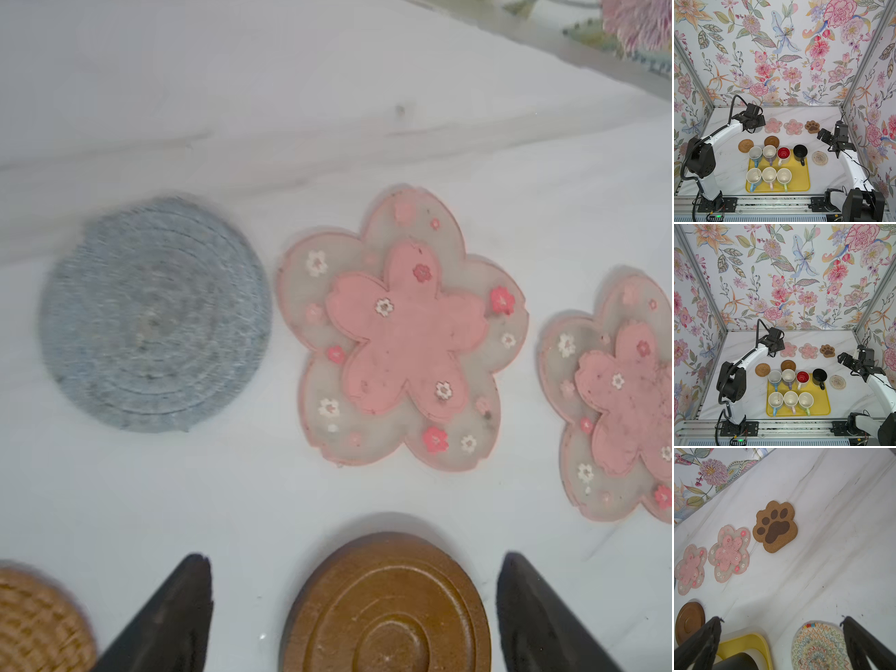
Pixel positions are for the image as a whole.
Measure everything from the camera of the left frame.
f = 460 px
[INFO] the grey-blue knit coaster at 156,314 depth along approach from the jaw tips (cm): 14.2
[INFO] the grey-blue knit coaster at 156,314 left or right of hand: left
